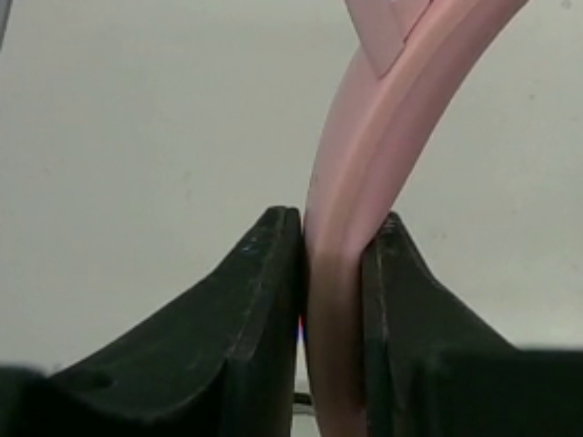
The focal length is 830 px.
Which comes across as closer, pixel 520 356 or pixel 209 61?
pixel 520 356

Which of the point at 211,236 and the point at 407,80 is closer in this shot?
the point at 407,80

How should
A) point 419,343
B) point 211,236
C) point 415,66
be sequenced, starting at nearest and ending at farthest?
point 419,343 < point 415,66 < point 211,236

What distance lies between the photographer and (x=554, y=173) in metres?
0.579

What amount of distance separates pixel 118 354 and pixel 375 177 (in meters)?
0.049

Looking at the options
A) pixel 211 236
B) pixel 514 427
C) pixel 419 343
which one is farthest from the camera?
pixel 211 236

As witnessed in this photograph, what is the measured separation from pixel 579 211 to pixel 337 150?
0.485 meters

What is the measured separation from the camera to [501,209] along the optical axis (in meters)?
0.580

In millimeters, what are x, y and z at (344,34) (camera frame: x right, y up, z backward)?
(42, 146, -640)

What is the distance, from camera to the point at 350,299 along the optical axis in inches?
5.00

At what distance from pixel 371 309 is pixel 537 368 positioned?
0.213ft

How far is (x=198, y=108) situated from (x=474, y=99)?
214mm

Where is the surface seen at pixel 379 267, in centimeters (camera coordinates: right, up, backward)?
(1.2, -0.6, -11.1)

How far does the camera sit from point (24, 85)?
26.95 inches

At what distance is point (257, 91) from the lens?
64.2 cm

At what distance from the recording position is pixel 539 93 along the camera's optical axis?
59.6 centimetres

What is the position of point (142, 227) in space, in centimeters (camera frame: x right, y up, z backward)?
(-11.0, -0.6, -63.1)

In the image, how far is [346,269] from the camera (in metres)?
0.126

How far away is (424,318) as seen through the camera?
9.3 centimetres

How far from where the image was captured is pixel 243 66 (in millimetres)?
650

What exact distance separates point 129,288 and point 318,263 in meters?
0.509
